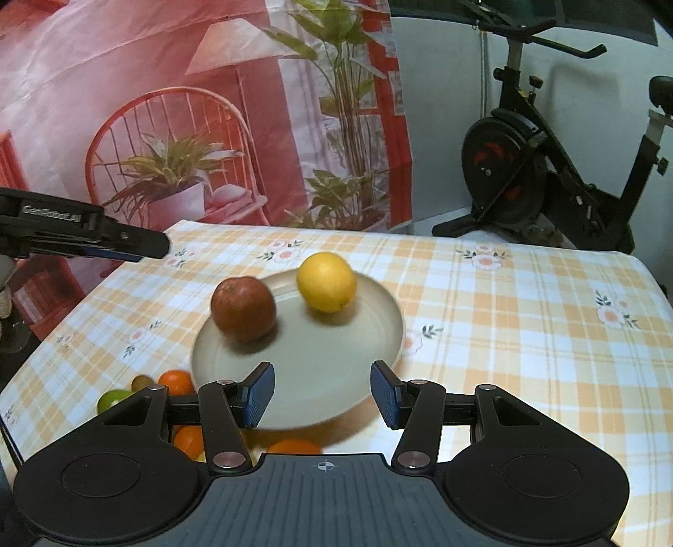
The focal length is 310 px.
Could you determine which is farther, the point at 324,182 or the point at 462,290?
the point at 324,182

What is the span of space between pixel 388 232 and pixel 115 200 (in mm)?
834

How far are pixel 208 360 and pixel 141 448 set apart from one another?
241 millimetres

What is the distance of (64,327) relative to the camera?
401mm

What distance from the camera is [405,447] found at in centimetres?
6.2

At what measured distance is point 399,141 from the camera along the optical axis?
2.870ft

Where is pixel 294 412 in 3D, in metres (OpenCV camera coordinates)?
(-0.022, 0.092, 0.232)

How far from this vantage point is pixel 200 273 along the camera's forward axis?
0.443 meters

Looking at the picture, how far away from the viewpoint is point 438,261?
0.365 m

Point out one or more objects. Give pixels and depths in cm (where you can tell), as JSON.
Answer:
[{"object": "beige plate", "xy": [379, 333], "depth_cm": 28.1}, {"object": "red apple", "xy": [243, 308], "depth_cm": 27.4}, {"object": "yellow lemon", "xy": [327, 281], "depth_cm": 29.2}, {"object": "green fruit", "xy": [112, 398]}, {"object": "checked tablecloth", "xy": [526, 320], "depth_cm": 25.9}]

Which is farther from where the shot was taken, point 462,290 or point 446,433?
point 462,290

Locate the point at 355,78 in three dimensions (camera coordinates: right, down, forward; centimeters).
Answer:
(9.0, -59.4, 71.3)

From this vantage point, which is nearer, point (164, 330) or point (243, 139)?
point (164, 330)

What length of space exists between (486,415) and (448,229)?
1371mm

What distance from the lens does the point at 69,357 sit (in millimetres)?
336

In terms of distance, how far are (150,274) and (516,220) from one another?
50.23 inches

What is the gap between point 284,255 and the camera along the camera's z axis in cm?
43.9

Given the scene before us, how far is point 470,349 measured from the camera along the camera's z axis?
0.827ft
